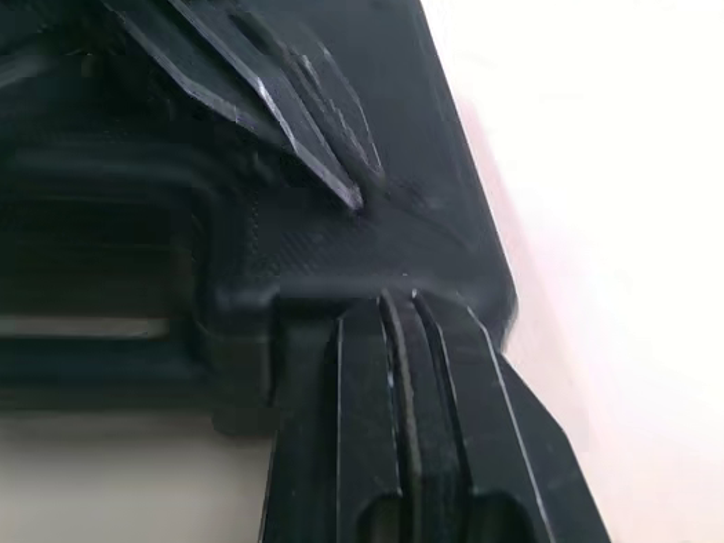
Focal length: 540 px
Guess how far pixel x=282, y=115 is from the lens.
[1] 1.0 inches
[2] 2.1 inches
[3] 4.4 inches
[4] 9.1 inches
[3] 4.4 inches
Pixel x=246, y=346 vs pixel x=352, y=421: is the first one farther from the camera?
[1] Yes
[2] No
[1] Yes
Is pixel x=472, y=221 less than 9.4 inches from the camera?
[1] No
[2] Yes
[2] Yes
I'd like to know which is nearer the camera: pixel x=389, y=347 or pixel x=440, y=246.
[1] pixel x=389, y=347
[2] pixel x=440, y=246
[1] pixel x=389, y=347
How far away from the viewer does pixel x=447, y=310 sit?
[1] 3.2 inches
[2] 6.4 inches
[1] 3.2 inches
